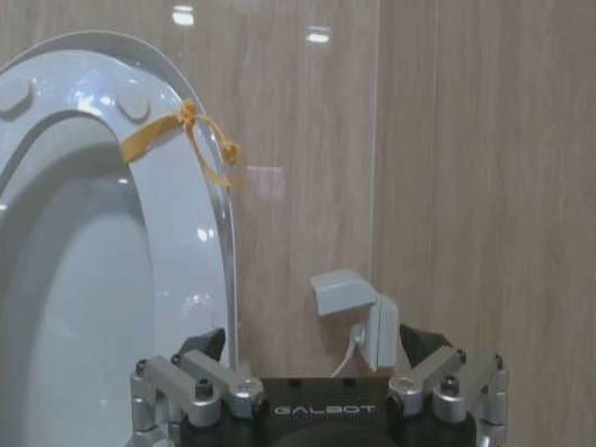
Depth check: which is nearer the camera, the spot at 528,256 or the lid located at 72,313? It's the spot at 528,256.
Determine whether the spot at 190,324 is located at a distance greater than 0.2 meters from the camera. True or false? true
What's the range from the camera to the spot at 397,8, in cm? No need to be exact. The depth is 71 centimeters.
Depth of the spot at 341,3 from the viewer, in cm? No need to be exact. Roughly 80 centimeters.
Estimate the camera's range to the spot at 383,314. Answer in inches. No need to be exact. 26 inches or so.
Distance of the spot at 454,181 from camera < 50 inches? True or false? true
